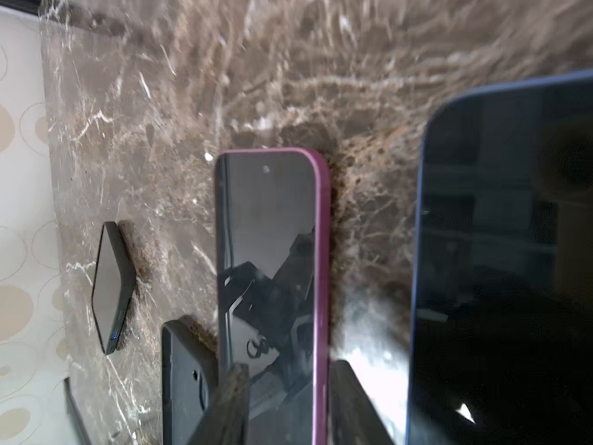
<question>Does the right side of the frame lie nearer to the black phone case near 188,360 than the left side does?</question>
<answer>no</answer>
<question>Is a leftward sweep from the image centre the one that risks meeting the black phone case near 188,360?</question>
<answer>yes</answer>
